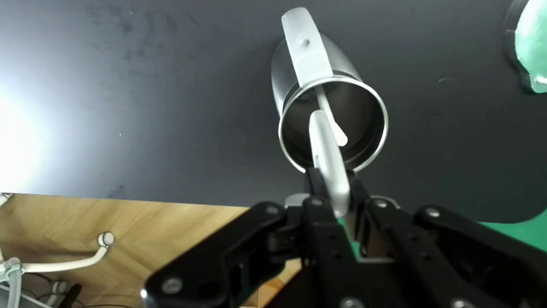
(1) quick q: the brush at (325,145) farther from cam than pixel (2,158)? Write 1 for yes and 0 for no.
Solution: 0
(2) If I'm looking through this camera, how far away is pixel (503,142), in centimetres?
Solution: 50.8 centimetres from the camera.
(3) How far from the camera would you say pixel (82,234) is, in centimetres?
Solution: It's roughly 155.7 centimetres from the lens.
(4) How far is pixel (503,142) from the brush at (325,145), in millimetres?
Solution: 485 millimetres or so.
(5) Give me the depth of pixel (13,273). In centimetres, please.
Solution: Pixel (13,273) sits about 115.3 centimetres away.
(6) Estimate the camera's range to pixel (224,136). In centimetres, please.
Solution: Estimated at 49.6 centimetres.
